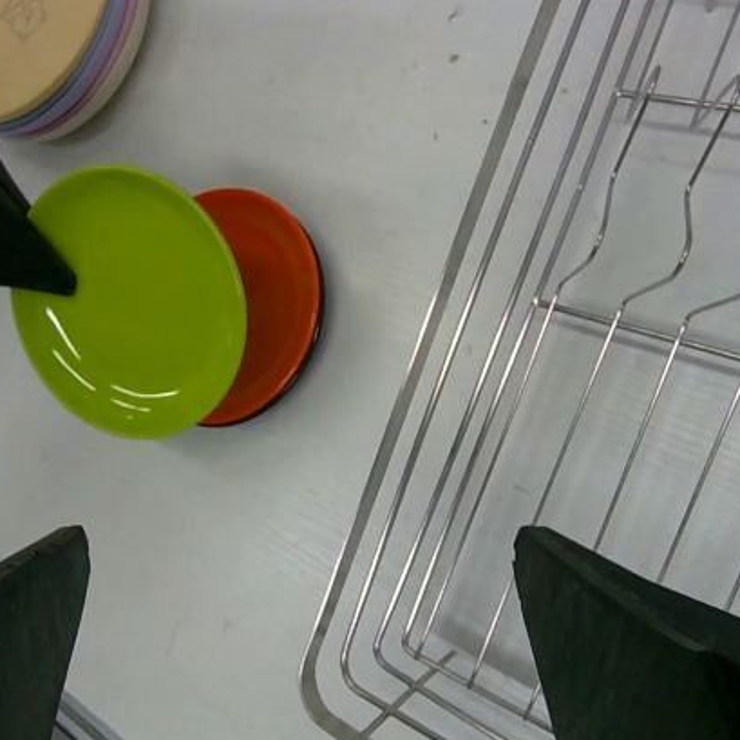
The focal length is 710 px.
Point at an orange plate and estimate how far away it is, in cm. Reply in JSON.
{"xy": [268, 239], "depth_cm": 44.9}
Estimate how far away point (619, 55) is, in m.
0.37
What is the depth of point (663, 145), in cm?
35.3
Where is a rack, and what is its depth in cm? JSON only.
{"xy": [646, 382], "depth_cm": 34.9}
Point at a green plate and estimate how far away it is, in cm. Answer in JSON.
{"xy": [140, 351], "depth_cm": 42.0}
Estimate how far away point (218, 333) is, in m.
0.40
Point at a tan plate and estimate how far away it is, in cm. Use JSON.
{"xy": [22, 44], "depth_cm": 53.6}
